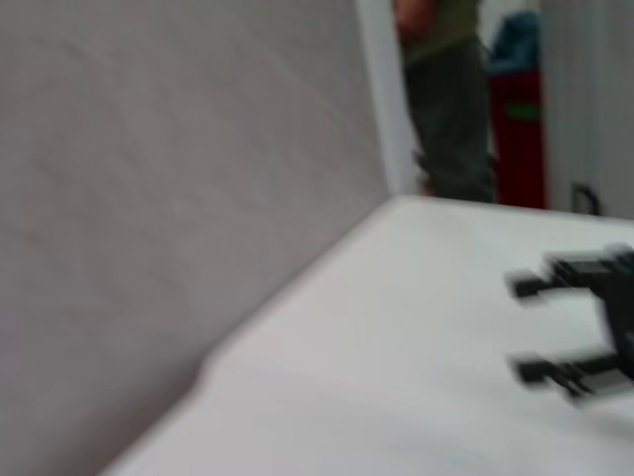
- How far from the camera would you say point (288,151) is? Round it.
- 0.70 metres.
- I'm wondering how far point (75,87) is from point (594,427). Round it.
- 0.48 metres.
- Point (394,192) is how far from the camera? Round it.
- 0.88 metres.
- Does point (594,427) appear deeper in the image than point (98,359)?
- Nope.
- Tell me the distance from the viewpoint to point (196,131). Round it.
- 0.59 metres.
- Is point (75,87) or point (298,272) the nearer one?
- Point (75,87).
